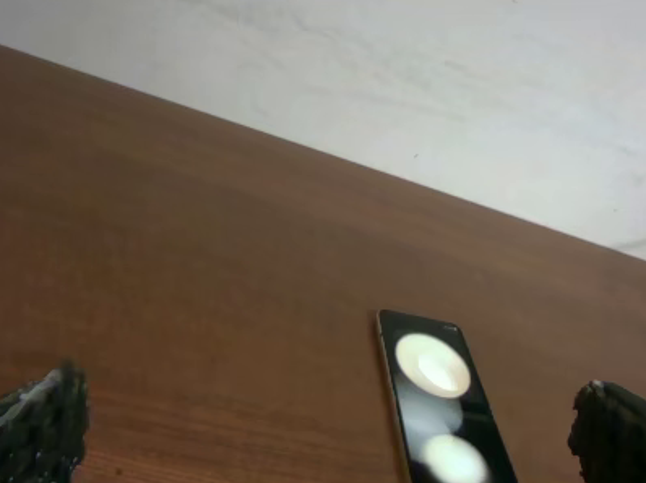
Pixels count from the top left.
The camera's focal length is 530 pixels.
what correction lines the end effector up with the phone at (455, 453)? horizontal and vertical -> 6.8 cm right and 19.0 cm down
How much further along its pointing direction must the tool tip go to reach the level of the phone at (455, 453)? -> 14.9 cm
